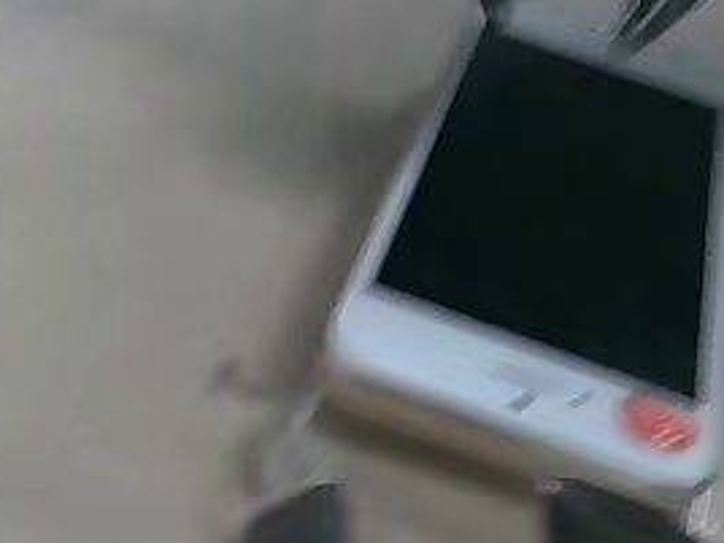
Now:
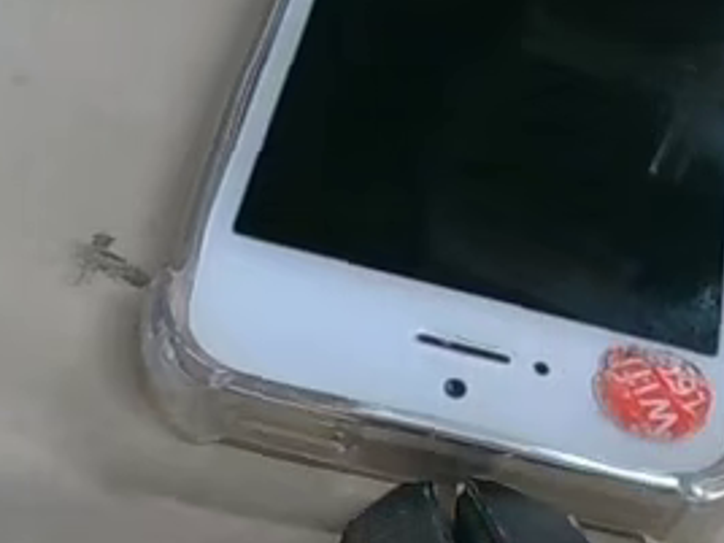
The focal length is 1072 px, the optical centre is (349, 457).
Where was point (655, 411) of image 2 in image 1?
moved
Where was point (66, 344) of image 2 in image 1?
[197, 421]
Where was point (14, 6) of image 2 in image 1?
[181, 198]
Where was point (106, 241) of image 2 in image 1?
[232, 359]
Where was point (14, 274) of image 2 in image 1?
[166, 371]
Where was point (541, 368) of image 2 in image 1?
moved
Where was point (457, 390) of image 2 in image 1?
moved
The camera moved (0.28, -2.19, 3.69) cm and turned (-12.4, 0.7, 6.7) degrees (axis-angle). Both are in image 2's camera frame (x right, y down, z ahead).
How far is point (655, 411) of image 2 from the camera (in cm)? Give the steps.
Same point in image 1: it moved, so can't triangulate
Depth by eye: about 10.0 cm
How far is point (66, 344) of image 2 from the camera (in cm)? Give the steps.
Same point in image 1: (197, 421)
Lens distortion: small
Without the rotation = (197, 421) rotated by (12.4, -0.7, -6.7) degrees = (162, 203)
Disparity in y = 203 - 344 = -141 px
Pixels from centre = 203 - 457 = -254 px
Depth = (focal length * move down - pixels from centre * move ahead) / disparity = (1072 * (-2.19) - (-254) * 3.69) / (-141) = (-2347.68 - (-937.26)) / (-141) = -1410.42 / (-141) = 10.0 cm
